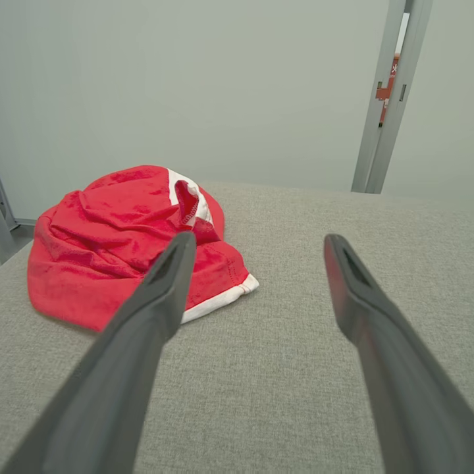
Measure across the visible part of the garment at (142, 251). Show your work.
Physical size ≈ 20.6 cm
Opposite edges: (33, 304), (222, 213)
Apparent size = √((222 - 33)² + (304 - 213)²) = 210 px
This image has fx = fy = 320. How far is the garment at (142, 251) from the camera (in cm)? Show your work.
Depth = focal length · physical size / apparent size = 320 · 20.6 / 210 = 31.4 cm
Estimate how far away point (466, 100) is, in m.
0.688
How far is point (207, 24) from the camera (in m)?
0.659
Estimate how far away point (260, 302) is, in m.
0.274
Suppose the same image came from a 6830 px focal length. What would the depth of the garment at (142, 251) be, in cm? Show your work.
Depth = focal length · physical size / apparent size = 6830 · 20.6 / 210 = 670.0 cm
